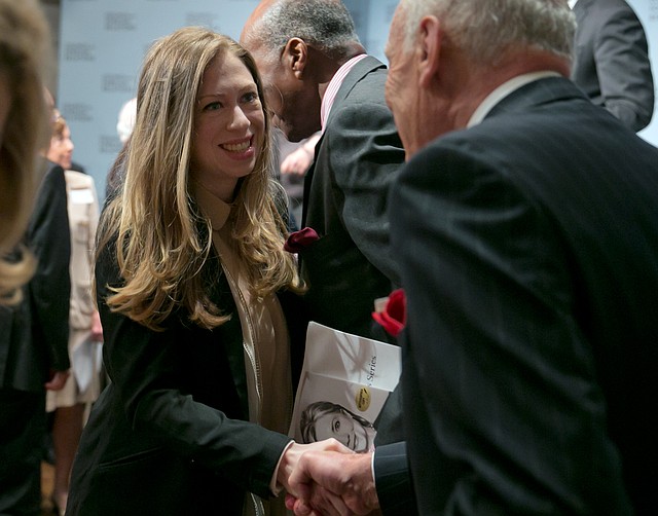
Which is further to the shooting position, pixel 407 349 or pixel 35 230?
pixel 35 230

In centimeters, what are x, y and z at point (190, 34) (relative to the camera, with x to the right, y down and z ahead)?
(-34, -55, 244)

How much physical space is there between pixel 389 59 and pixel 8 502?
3.54m

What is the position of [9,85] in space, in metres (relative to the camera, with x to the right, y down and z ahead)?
(-0.39, -0.21, 1.22)

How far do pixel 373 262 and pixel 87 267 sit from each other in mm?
3777

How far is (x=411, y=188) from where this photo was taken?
1.27 metres

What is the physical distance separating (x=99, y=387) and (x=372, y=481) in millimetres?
4434

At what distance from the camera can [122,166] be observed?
253 cm

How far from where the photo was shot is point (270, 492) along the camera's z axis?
2.12 m

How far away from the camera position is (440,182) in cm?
124

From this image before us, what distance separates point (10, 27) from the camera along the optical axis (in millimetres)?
1169

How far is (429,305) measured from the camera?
1.23 metres

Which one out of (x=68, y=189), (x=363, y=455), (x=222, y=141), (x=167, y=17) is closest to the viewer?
(x=363, y=455)

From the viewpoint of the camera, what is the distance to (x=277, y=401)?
2408mm

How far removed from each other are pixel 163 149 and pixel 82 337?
3626 millimetres

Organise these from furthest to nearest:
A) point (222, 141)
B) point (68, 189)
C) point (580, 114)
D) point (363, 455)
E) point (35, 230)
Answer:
point (68, 189) → point (35, 230) → point (222, 141) → point (363, 455) → point (580, 114)

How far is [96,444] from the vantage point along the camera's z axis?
2340 mm

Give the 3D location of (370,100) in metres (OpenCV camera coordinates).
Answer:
(0.10, -0.36, 2.29)

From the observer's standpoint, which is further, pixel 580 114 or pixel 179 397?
pixel 179 397

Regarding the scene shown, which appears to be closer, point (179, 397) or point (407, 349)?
point (407, 349)

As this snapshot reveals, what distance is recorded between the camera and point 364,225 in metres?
2.20

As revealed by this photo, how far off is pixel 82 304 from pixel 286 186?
4.69ft

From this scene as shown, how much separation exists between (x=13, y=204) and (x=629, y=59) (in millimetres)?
3353
